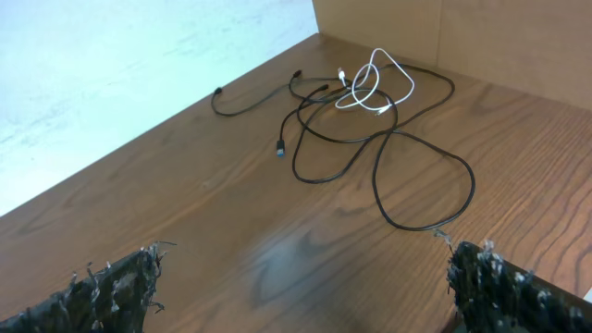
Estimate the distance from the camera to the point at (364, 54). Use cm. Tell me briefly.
76.2 centimetres or so.
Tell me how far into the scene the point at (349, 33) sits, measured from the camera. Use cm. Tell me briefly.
Maybe 81.3 centimetres.
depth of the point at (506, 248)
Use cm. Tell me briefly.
Approximately 36.3 centimetres.
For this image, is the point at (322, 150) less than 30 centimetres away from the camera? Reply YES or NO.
NO.
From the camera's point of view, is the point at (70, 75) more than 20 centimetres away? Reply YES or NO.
YES.
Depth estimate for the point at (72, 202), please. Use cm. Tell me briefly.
Around 62.9 centimetres.
